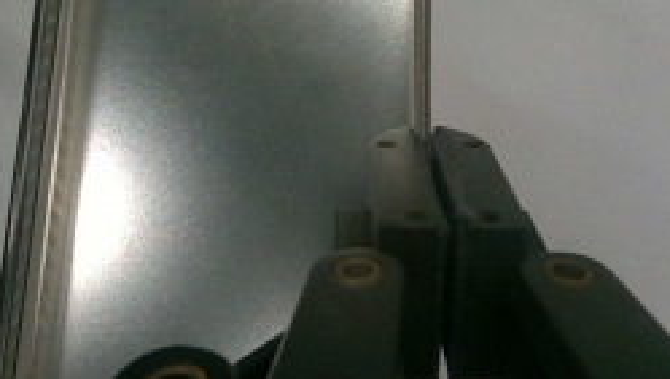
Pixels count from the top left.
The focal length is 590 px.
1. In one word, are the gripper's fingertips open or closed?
Closed
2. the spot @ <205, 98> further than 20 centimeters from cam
Nope
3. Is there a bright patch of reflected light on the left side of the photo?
Yes, there is a bright reflection on the left side.
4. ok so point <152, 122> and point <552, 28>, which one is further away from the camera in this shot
Point <552, 28>
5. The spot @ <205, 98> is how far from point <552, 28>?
18.0 centimeters
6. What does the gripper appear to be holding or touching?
It appears to be gripping the thin edge of a shiny silver metal object.
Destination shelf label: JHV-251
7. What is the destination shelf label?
JHV-251
